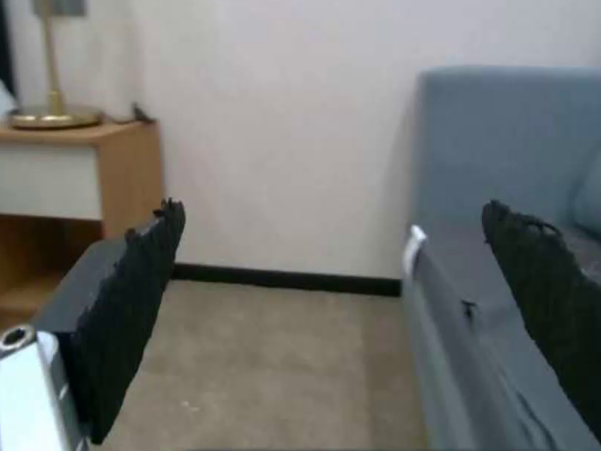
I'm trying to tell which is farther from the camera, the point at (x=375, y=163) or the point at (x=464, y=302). The point at (x=375, y=163).
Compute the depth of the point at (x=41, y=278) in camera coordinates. 116.5 centimeters.
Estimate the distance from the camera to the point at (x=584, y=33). 100.2 centimeters.
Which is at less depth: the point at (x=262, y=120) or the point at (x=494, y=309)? The point at (x=494, y=309).
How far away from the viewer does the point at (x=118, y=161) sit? 99.1 centimeters.
